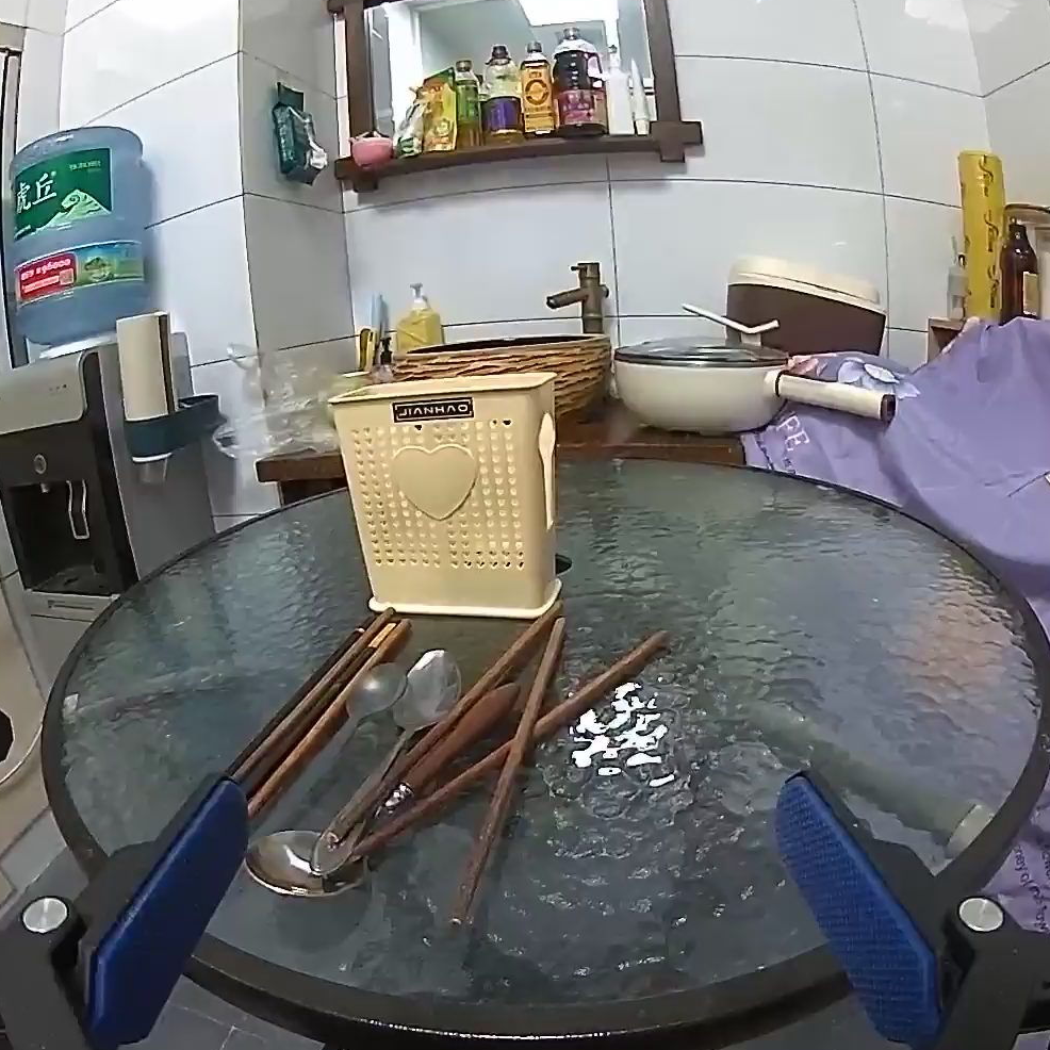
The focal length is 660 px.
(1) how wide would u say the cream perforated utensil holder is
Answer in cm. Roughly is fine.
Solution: 14 centimetres
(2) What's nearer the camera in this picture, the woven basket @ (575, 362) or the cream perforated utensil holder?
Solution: The cream perforated utensil holder
